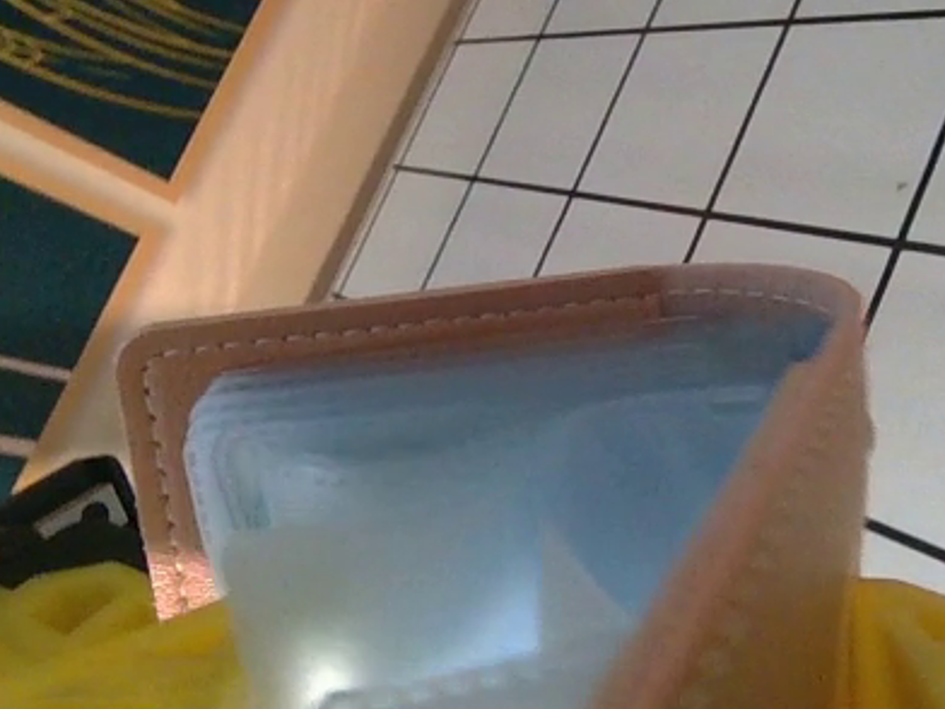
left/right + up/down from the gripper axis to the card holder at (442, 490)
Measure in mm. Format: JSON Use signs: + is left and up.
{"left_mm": 13, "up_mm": 4}
